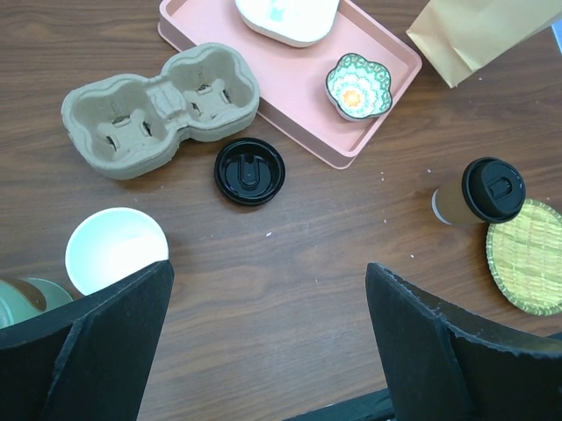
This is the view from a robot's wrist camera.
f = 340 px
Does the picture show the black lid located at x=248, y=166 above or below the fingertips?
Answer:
above
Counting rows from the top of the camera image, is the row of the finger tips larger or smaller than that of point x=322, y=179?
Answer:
larger
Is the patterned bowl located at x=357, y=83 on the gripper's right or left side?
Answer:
right
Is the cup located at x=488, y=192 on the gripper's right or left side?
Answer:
right
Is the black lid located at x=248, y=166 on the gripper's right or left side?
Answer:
left
